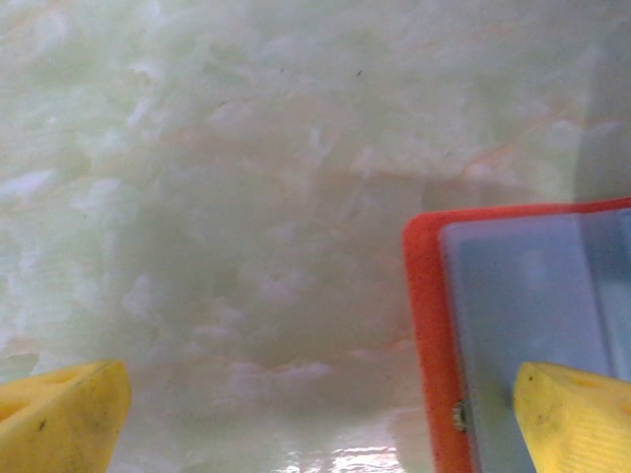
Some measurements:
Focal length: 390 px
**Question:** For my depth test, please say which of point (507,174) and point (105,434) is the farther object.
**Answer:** point (507,174)

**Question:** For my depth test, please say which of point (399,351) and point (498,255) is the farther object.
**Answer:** point (399,351)

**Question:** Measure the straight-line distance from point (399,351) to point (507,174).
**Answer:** ~7.3 cm

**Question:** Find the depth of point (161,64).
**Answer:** ~14.5 cm

